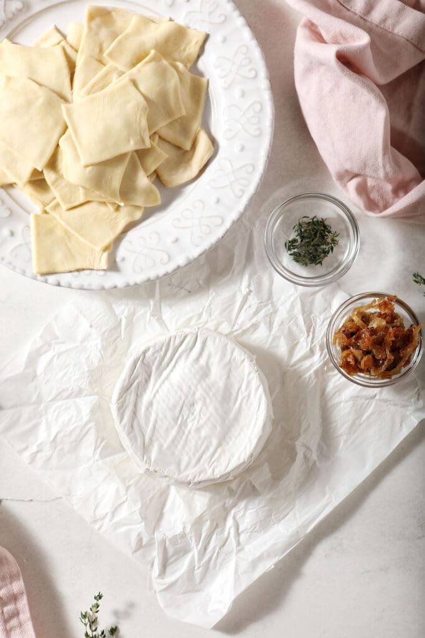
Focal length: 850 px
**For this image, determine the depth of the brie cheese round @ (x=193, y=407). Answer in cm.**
63.8 centimeters

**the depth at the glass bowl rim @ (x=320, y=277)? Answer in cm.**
64.4 centimeters

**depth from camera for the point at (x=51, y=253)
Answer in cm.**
61.5 centimeters

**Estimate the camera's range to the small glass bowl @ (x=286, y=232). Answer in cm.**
65.6 centimeters

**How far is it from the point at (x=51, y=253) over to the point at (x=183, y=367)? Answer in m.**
0.129 meters

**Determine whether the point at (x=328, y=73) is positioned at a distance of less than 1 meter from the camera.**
yes

